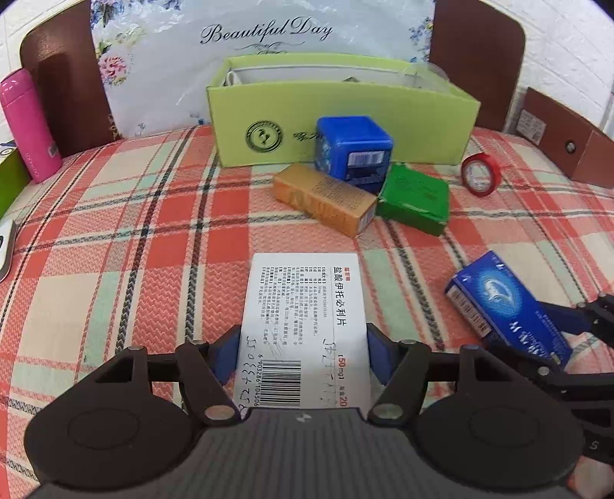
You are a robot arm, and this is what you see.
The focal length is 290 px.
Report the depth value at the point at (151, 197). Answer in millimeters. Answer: 247 millimetres
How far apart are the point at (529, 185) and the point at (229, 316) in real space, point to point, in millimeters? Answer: 404 millimetres
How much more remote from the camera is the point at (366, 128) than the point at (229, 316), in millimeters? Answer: 49 millimetres
